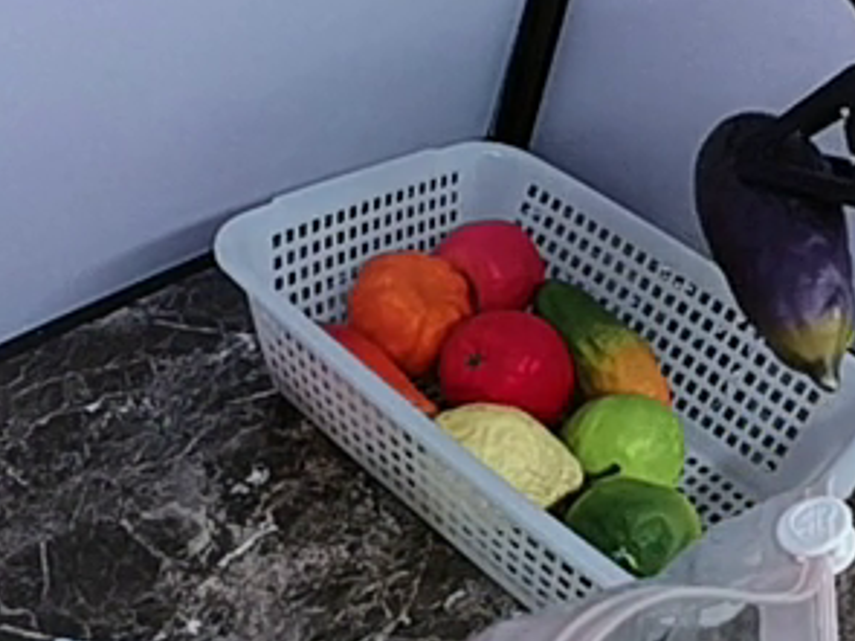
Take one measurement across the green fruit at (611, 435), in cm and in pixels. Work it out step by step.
True span ≈ 6.7 cm
Edges: (563, 429), (681, 444)
Apparent span = √((681 − 563)² + (444 − 429)²) = 119 px
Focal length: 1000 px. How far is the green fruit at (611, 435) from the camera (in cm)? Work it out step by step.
Distance from the camera = focal length × true span ÷ apparent span = 1000 × 6.7 ÷ 119 = 56.3 cm
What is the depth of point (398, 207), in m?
0.652
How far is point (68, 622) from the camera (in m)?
0.429
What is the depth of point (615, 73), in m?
0.927
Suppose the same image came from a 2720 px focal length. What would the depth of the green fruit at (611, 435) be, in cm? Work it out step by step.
Distance from the camera = focal length × true span ÷ apparent span = 2720 × 6.7 ÷ 119 = 153.1 cm
